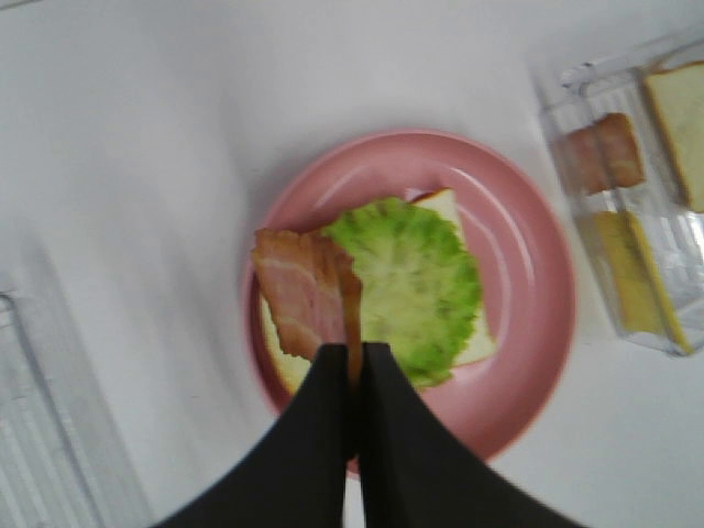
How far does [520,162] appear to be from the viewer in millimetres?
376

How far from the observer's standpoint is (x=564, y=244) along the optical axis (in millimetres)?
342

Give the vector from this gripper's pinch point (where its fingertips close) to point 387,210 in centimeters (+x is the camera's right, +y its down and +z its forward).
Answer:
(2.3, -4.9, 20.0)

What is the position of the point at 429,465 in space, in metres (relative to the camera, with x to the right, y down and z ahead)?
(0.011, 0.030, 0.073)

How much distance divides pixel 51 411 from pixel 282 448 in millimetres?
271

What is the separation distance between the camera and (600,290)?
0.385 meters

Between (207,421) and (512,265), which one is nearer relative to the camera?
(207,421)

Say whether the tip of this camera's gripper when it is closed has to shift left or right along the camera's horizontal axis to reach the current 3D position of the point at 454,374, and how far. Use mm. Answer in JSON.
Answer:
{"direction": "right", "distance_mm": 67}

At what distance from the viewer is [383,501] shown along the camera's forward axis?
0.069 meters

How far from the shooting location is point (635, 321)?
0.364m

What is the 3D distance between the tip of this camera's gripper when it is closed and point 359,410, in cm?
1.6

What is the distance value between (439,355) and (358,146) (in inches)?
5.19

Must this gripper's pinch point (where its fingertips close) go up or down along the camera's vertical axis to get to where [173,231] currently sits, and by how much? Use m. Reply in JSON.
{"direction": "up", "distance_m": 0.037}

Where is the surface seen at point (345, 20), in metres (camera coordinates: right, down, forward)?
(-0.002, -0.144, 0.357)

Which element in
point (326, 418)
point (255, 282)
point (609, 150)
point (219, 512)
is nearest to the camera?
point (219, 512)

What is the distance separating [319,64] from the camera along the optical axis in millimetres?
350

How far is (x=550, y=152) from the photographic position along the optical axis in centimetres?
38.2

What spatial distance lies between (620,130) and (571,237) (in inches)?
3.76

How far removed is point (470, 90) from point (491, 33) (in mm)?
45

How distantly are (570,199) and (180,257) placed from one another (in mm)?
263

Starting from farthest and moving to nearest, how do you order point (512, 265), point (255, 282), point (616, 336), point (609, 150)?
point (616, 336) → point (512, 265) → point (609, 150) → point (255, 282)

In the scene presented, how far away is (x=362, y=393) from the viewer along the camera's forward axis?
0.327 ft

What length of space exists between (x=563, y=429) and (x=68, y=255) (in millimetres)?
331

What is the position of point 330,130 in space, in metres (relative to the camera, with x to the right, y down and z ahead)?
(-0.012, -0.070, 0.348)

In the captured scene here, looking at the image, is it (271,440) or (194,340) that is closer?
(271,440)

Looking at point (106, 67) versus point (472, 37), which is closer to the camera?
point (106, 67)

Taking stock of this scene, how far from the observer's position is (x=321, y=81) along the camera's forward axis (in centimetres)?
34.9
